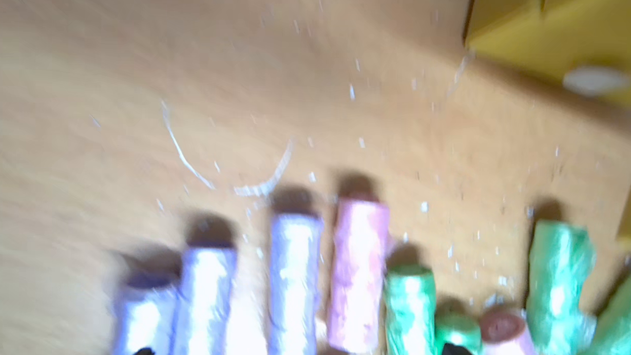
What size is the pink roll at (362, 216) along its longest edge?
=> 10.3 centimeters
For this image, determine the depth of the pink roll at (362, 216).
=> 24.5 centimeters
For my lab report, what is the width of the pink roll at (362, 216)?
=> 3.8 centimeters
